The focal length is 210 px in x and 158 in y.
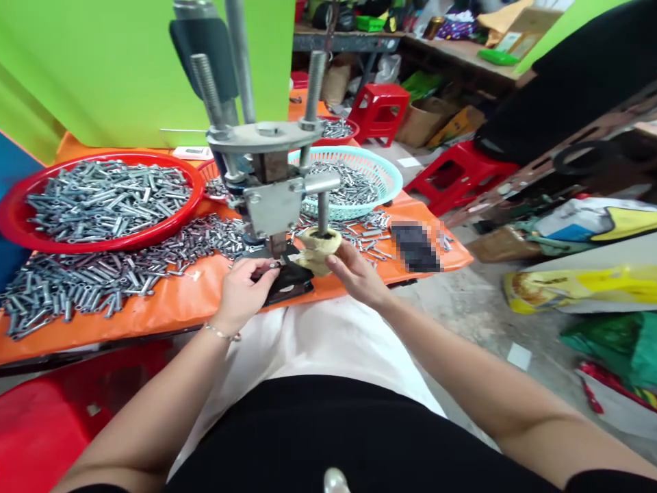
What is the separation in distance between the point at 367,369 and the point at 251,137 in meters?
0.439

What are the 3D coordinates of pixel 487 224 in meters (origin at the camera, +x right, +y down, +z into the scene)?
(1.052, -0.201, 1.639)

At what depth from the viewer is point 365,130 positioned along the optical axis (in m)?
1.846

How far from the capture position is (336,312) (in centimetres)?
41.8

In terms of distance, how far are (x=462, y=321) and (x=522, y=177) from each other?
1.041m

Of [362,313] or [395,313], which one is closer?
[395,313]

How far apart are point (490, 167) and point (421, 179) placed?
34.1 cm

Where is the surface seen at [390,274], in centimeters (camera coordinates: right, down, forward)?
(12.2, 7.7, 46.2)

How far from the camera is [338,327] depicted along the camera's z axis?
0.405m

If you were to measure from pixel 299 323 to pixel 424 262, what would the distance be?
1.022 feet

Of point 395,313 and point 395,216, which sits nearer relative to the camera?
point 395,313

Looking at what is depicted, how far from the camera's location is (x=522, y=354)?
1.192 meters

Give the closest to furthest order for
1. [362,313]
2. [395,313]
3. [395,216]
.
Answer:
[395,313]
[362,313]
[395,216]

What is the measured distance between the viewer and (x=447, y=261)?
52.1 centimetres

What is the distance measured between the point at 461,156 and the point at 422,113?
89.2cm

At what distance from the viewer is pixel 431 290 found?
48.65 inches

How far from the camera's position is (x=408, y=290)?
1.200 meters

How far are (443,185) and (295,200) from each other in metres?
1.862

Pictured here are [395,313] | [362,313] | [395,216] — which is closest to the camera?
[395,313]

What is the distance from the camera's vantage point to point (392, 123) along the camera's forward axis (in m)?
1.726

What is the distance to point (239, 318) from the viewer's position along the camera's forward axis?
267 millimetres

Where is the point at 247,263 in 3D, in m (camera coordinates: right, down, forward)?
(-0.119, 0.034, 0.296)
